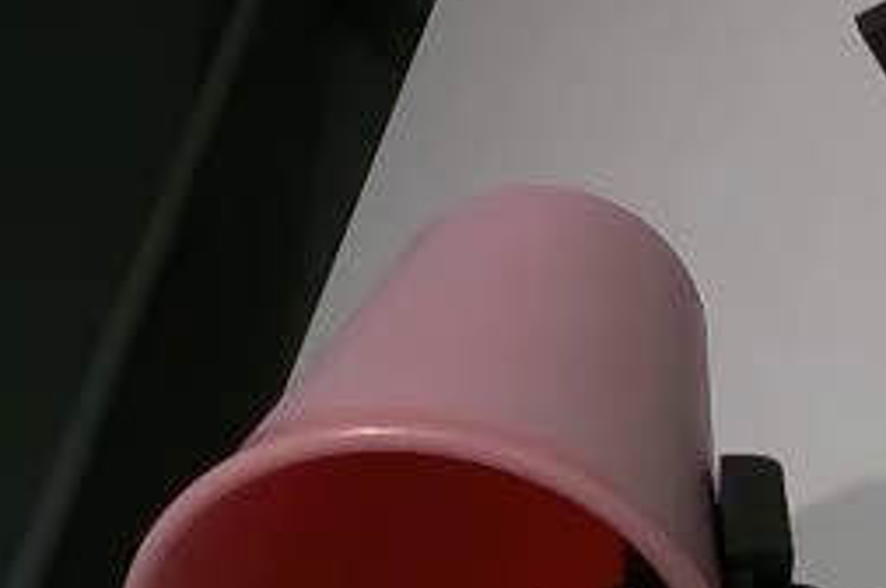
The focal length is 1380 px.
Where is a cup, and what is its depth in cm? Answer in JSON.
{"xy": [495, 435], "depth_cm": 13.8}
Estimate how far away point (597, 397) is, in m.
0.15
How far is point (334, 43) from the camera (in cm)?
149.5
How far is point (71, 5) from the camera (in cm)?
120.2
